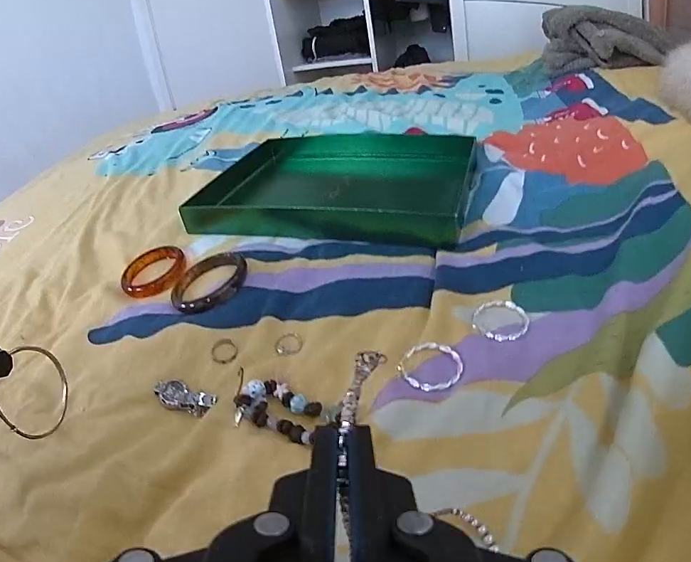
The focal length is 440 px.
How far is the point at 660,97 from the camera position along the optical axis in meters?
0.421

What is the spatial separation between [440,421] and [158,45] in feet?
9.202

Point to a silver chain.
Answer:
[361,376]

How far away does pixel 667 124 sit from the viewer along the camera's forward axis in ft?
1.203

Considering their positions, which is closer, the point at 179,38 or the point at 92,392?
the point at 92,392

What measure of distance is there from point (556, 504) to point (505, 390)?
7.7cm

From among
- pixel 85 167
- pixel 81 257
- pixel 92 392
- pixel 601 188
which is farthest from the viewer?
pixel 85 167

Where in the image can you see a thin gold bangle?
[38, 390]

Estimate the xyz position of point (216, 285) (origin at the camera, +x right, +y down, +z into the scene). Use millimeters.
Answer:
(-114, 3, 376)

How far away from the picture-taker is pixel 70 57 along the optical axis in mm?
1773

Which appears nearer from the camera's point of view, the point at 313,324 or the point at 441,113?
the point at 313,324

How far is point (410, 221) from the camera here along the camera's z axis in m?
0.374

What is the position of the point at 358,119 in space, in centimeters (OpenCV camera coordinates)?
(2.3, -27.9, 71.5)

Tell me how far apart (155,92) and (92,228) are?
2.349 metres

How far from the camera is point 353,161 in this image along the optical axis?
56.8 cm

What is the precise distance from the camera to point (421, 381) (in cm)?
25.5

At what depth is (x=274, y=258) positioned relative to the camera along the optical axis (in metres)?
0.402

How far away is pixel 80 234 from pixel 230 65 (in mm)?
2081

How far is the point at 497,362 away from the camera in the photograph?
0.843ft

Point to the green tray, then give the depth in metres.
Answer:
[328, 213], 0.399 metres
